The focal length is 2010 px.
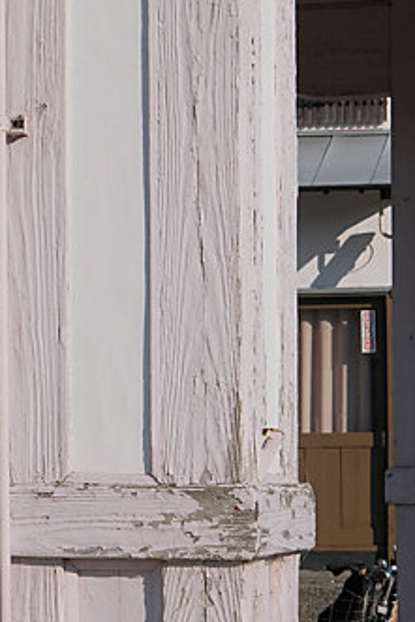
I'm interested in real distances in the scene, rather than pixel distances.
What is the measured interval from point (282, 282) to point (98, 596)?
754mm

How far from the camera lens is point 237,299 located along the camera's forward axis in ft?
12.4

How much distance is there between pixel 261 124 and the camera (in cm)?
399

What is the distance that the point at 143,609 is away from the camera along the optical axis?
3.83m

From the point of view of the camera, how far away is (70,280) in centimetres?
391

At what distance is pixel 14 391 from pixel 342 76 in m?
4.89

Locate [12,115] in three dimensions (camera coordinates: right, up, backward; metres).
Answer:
(-0.38, 0.38, -3.95)

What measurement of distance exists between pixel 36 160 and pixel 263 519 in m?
0.83

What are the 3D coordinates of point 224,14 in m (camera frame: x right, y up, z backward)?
(0.03, 0.57, -3.84)

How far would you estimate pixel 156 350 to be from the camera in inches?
151

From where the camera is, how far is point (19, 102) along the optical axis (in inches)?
156

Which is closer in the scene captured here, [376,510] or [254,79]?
[254,79]

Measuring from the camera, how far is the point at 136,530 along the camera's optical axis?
3.80 meters

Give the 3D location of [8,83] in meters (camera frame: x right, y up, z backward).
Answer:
(-0.39, 0.45, -3.95)

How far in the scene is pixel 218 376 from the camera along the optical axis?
379cm

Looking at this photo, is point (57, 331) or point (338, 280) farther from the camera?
point (338, 280)

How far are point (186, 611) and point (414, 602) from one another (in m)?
4.50

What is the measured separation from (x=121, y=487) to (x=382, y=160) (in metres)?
17.2

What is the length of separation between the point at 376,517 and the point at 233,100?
57.7ft

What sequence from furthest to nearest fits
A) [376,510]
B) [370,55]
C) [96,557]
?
[376,510] → [370,55] → [96,557]

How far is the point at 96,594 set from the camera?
12.7ft

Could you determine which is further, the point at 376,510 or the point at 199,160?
the point at 376,510

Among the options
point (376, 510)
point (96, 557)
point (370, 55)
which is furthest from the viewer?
point (376, 510)
